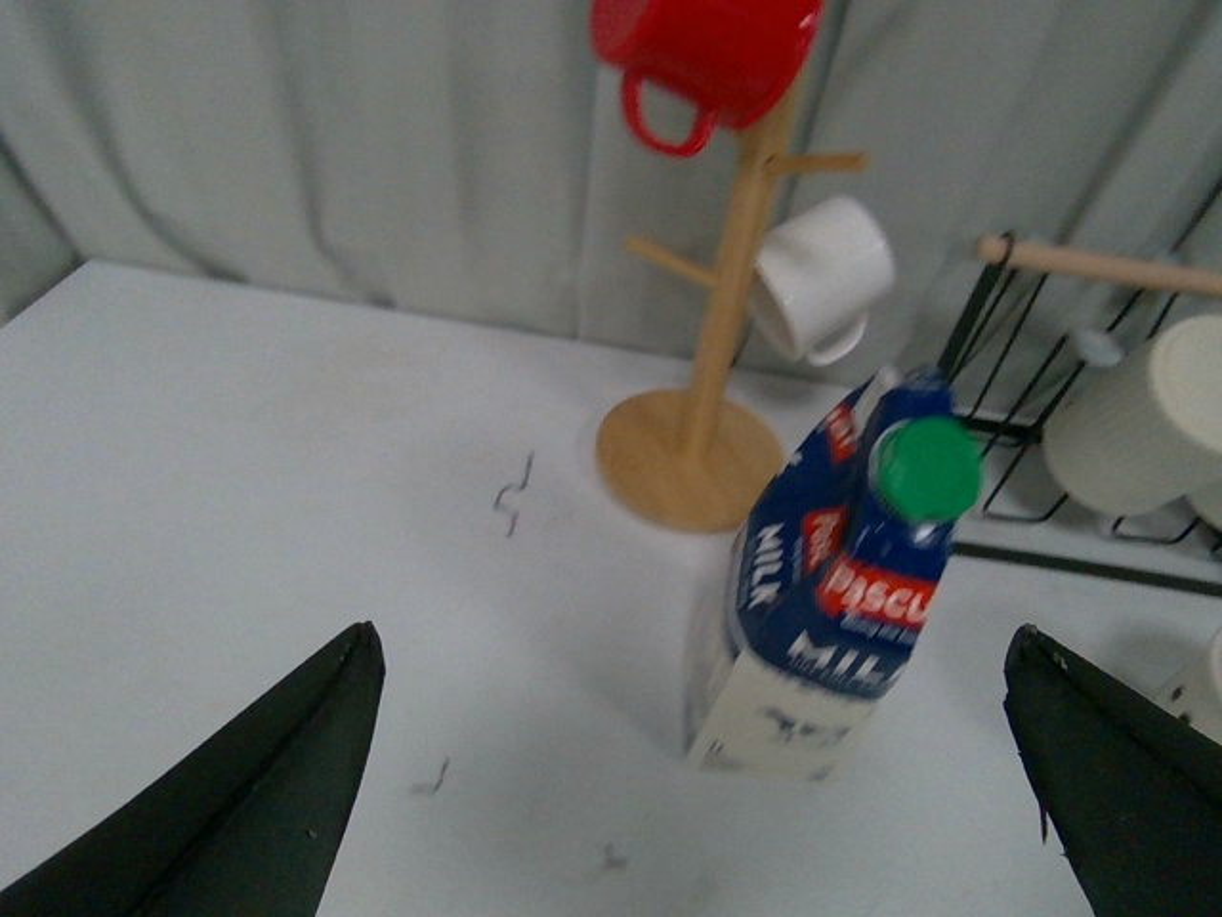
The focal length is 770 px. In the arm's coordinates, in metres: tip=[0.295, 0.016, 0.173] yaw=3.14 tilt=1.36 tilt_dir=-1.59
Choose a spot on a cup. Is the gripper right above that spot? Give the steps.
Cup: pixel (825, 266)
Going straight down, the gripper lands: below the picture
Offset right in the picture ≈ 0.116 m
Offset up in the picture ≈ 0.310 m
Picture right, in the arm's axes = (cos(yaw), sin(yaw)) = (cos(3.14), sin(3.14)) = (-1.000, 0.002)
Picture up, in the arm's axes = (-sin(yaw), cos(yaw)) = (-0.002, -1.000)
Move = offset right × picture right + offset up × picture up = 0.116 × (-1.000, 0.002) + 0.310 × (-0.002, -1.000) = (-0.117, -0.310) m
Goal = tip + move = (0.295, 0.016) + (-0.117, -0.310) = (0.178, -0.294) m
Distance to move = √((-0.117)² + (-0.310)²) = 0.331 m
Lined up (within 0.02 m)? 0.331 ≥ 0.02, so no
